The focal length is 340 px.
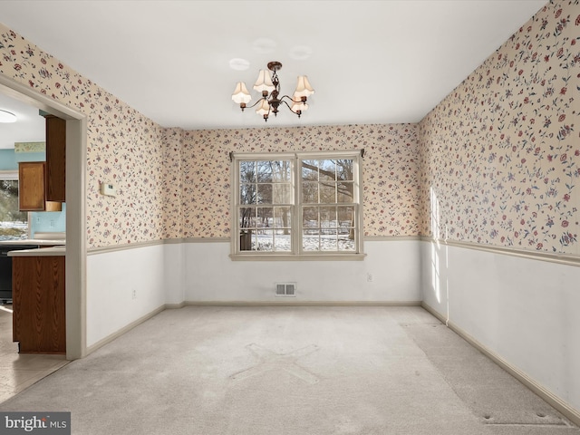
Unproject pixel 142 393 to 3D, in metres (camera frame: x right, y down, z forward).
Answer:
(-1.06, 1.27, 2.47)

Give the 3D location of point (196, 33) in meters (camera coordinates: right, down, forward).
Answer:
(-0.73, -1.42, 2.65)

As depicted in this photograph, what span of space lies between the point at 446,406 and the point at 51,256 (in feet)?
11.8

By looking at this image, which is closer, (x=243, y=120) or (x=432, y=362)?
(x=432, y=362)

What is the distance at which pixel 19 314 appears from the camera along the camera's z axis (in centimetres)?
328

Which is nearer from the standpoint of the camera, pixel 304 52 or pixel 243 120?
pixel 304 52

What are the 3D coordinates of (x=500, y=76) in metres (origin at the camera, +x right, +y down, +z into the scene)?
(1.79, -1.20, 2.90)

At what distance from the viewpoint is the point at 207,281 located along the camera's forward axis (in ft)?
17.0

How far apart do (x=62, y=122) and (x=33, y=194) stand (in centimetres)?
292

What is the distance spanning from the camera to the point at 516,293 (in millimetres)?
2686

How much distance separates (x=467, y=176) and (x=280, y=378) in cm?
268

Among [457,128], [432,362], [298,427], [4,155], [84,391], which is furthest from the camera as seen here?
[4,155]

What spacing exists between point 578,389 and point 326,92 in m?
3.30

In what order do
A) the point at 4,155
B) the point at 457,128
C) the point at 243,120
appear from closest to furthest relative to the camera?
the point at 457,128
the point at 243,120
the point at 4,155

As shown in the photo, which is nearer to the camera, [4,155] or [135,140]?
[135,140]

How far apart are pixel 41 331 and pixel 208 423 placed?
7.39 feet

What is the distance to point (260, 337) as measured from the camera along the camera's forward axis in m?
3.66

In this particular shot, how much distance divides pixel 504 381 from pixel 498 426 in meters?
0.68

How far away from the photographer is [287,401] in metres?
2.35

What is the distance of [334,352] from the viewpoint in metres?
3.23

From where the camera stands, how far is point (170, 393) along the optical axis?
246 centimetres

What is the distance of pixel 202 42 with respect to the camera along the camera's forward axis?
2.76 meters

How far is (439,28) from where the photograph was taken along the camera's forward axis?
104 inches
